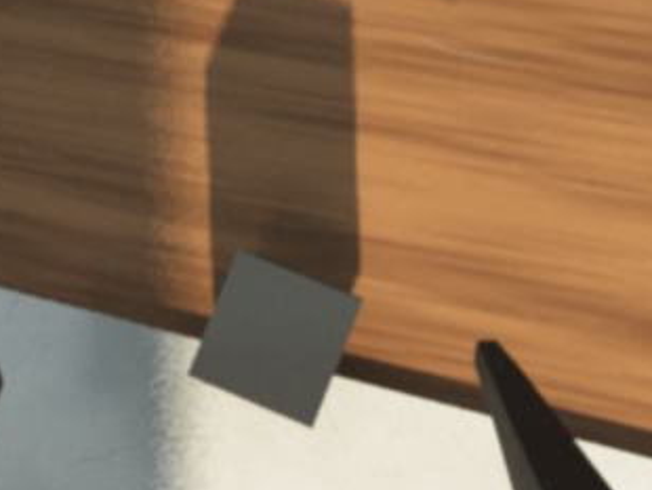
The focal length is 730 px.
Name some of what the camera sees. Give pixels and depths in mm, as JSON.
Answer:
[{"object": "cube", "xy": [276, 337], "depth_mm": 141}]

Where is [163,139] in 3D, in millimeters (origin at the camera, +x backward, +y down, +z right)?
(-173, -26, -40)

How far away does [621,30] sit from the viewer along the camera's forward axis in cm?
17.1

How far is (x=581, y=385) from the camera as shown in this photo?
167 millimetres

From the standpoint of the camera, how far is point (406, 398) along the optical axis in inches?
6.52

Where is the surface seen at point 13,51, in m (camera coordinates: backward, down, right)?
(-0.176, -0.048, -0.078)

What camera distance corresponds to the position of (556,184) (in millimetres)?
170

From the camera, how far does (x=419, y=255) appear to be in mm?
170

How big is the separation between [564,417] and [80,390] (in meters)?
0.110

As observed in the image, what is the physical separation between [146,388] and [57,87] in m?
0.077

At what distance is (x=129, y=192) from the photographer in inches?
6.81

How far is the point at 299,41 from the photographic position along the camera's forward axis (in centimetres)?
17.3

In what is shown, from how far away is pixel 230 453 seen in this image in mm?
166
